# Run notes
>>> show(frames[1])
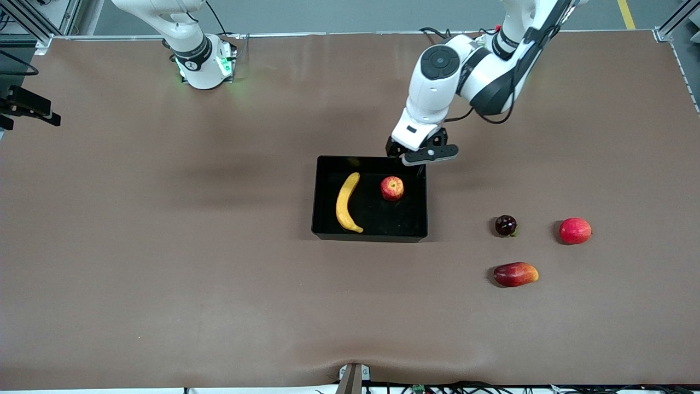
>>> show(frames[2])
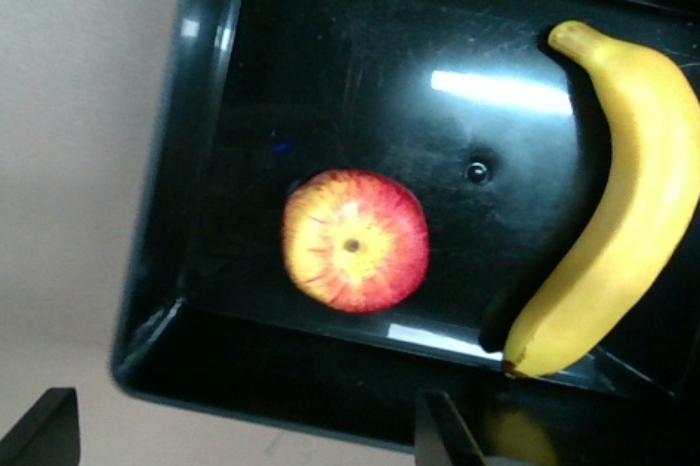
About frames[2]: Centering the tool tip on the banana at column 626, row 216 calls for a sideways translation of 7 inches to the right.
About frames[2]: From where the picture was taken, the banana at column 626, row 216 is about 11 inches away.
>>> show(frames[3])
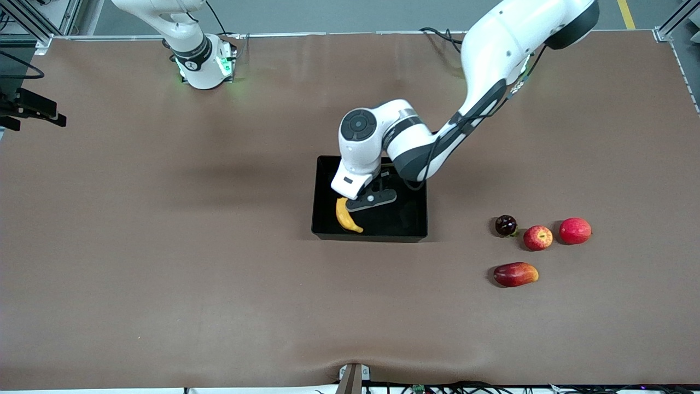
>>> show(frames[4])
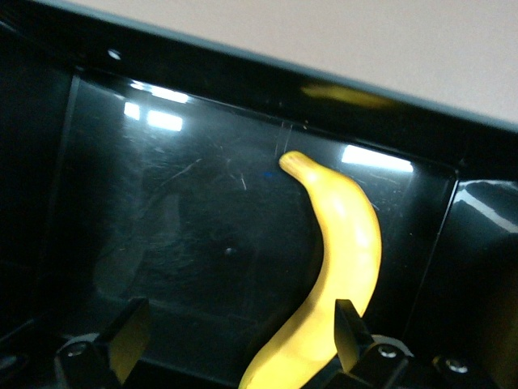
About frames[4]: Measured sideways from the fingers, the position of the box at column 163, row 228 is 3 inches to the left.
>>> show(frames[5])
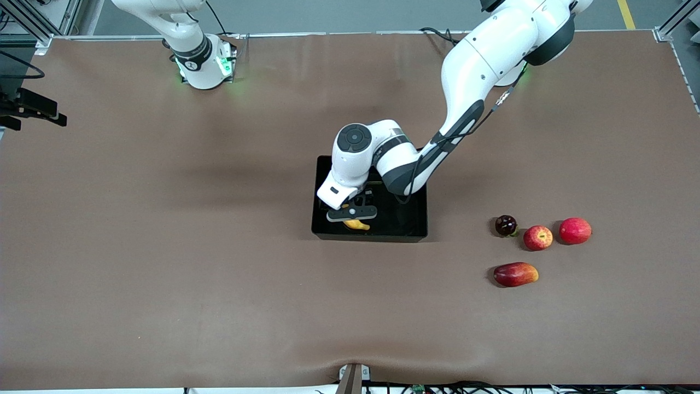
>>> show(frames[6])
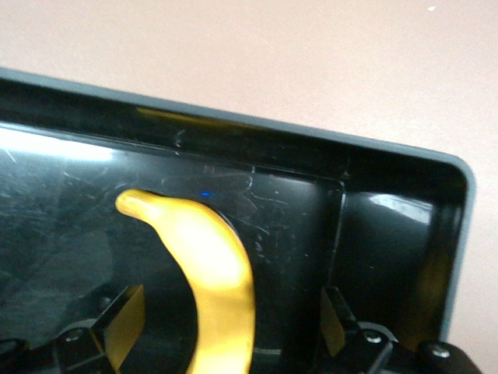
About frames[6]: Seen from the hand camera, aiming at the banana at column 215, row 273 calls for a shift up.
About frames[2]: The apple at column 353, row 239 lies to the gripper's right.
